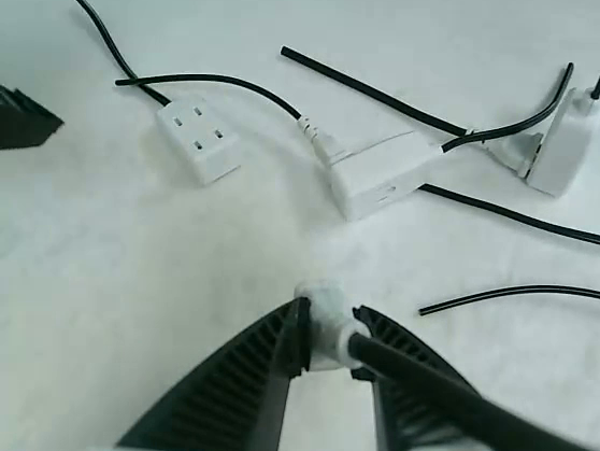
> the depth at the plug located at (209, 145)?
26.3 centimetres
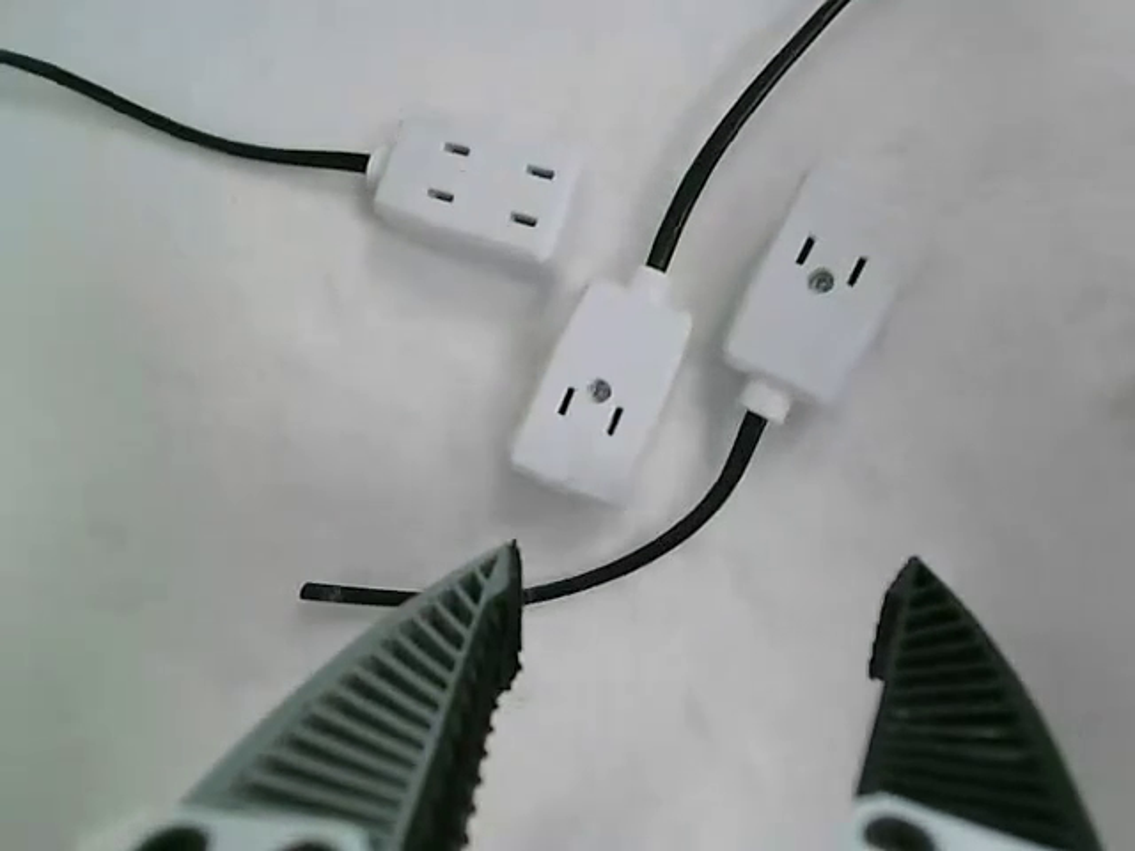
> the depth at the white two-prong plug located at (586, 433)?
16.4 centimetres
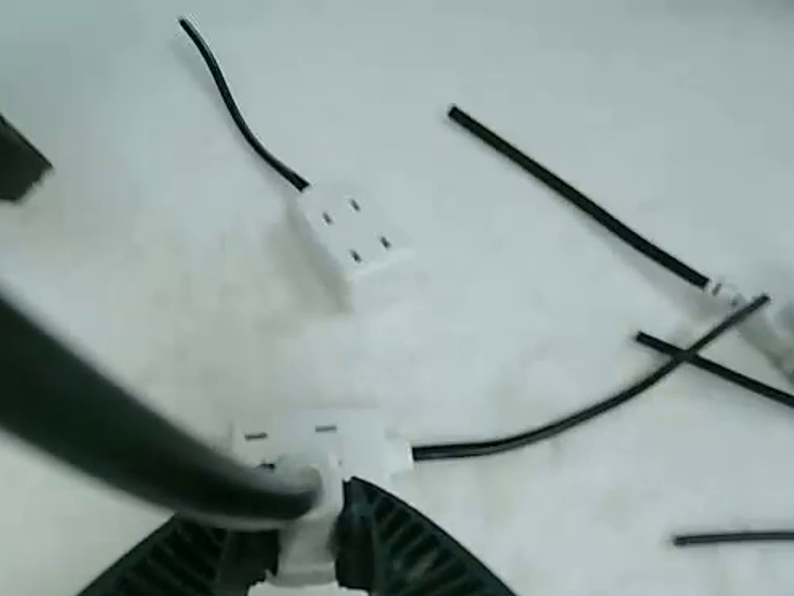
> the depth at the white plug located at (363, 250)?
26.4 centimetres
